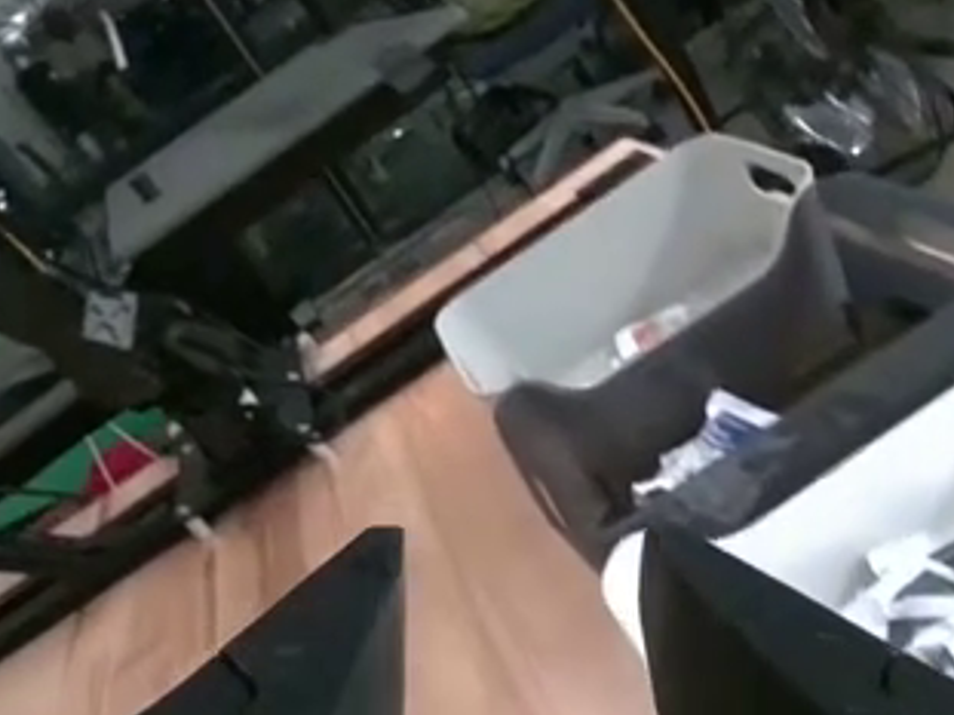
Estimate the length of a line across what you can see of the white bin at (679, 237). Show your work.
Physical span ≈ 7.7 cm
Edge pixels: (590, 207), (660, 312)
Span in pixels = sqrt((660 - 590)^2 + (312 - 207)^2) = 126 px
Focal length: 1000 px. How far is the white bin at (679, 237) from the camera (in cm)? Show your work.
Distance from the camera = focal length * physical span / span in pixels = 1000 * 7.7 / 126 = 61.1 cm
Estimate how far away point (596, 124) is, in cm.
353.6
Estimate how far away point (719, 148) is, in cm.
55.9
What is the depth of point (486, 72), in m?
3.473
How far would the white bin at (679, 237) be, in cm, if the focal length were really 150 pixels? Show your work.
Distance from the camera = focal length * physical span / span in pixels = 150 * 7.7 / 126 = 9.2 cm
